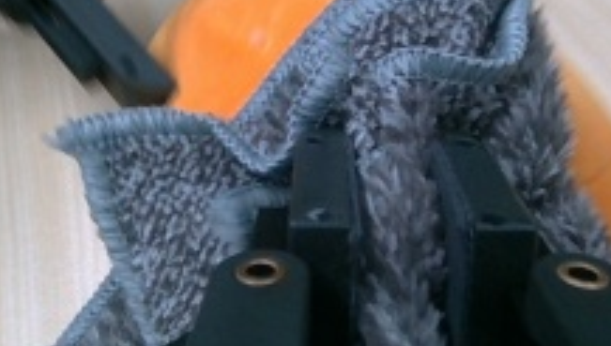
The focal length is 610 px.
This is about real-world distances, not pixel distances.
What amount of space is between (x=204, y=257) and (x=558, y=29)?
215 mm

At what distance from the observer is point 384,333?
0.075 metres

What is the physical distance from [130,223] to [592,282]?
65 millimetres

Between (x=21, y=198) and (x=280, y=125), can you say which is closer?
(x=280, y=125)

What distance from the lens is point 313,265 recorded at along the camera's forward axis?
0.236 feet

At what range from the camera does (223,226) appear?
3.65 inches

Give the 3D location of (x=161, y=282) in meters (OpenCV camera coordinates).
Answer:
(-0.022, 0.017, 0.095)

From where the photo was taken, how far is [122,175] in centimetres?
9.4

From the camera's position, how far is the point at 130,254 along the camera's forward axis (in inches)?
3.76

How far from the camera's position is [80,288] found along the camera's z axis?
0.707 ft

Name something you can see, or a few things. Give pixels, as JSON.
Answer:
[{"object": "ball", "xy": [249, 23]}]

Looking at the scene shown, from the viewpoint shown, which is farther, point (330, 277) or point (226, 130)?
point (226, 130)

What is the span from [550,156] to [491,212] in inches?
1.13

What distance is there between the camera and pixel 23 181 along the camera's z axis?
0.252 m

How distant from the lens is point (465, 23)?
0.091 metres

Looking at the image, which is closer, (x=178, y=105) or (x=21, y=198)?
(x=178, y=105)

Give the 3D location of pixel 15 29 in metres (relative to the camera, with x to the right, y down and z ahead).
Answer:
(-0.153, -0.076, 0.321)
